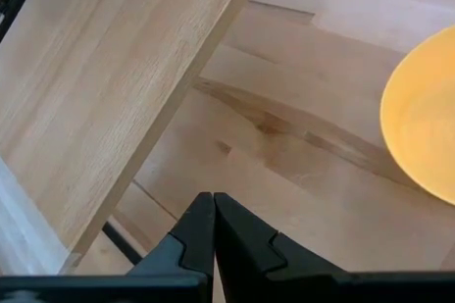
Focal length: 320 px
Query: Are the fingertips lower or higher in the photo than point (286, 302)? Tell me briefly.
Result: The fingertips are higher in the photo.
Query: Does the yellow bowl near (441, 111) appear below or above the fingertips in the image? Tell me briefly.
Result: In the image, the yellow bowl near (441, 111) is above the fingertips.
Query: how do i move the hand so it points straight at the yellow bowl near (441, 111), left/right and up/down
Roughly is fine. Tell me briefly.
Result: Shift it 16 cm to the right and 1 cm up.
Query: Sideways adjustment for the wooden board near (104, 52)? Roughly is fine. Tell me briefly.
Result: Approximately 6 cm to the left.
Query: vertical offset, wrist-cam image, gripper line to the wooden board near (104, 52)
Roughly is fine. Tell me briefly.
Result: Estimate: 5 cm up.
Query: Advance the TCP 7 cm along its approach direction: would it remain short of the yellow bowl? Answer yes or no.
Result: Yes
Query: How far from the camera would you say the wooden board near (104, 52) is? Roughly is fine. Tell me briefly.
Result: I'd say 20 cm.
